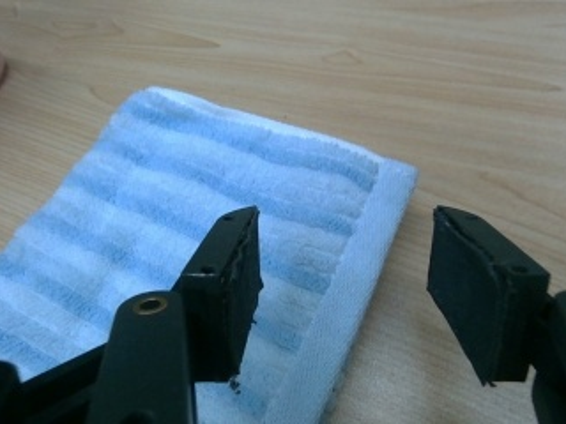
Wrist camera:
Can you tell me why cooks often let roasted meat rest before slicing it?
Resting helps the meat hold on to more of its juices when it is cut.
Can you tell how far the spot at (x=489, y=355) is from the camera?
7.1 cm.
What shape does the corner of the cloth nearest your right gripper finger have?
It is a roughly square corner, slightly rounded at the tip.
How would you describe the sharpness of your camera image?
Slightly soft and grainy
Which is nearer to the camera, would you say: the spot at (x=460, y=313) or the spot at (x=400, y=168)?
The spot at (x=460, y=313) is closer.
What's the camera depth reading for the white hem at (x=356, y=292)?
I'd estimate 10.5 cm.
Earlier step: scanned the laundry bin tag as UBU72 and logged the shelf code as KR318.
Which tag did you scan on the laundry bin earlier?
The laundry bin tag was scanned as UBU72.
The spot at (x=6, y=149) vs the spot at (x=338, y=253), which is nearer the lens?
It looks like the spot at (x=338, y=253) is nearer.
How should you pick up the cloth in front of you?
Pinch an edge and lift gently
